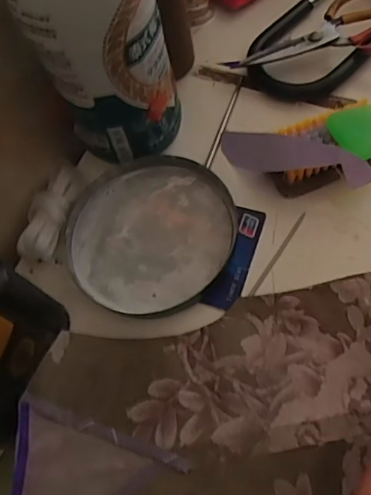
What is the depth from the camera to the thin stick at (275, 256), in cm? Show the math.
Edge pixels: (305, 213), (249, 297)
Real span across the line of sight ~ 7.7 cm
Span in pixels = sqrt((305 - 249)**2 + (297 - 213)**2) = 101 px
Focal length ~ 480 px
Depth = focal length * real span / span in pixels = 480 * 7.7 / 101 = 36.6 cm
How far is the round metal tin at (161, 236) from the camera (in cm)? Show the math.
Edge pixels: (64, 236), (236, 236)
Real span across the line of sight ~ 13.2 cm
Span in pixels = 236 - 64 = 172 px
Depth = focal length * real span / span in pixels = 480 * 13.2 / 172 = 36.8 cm
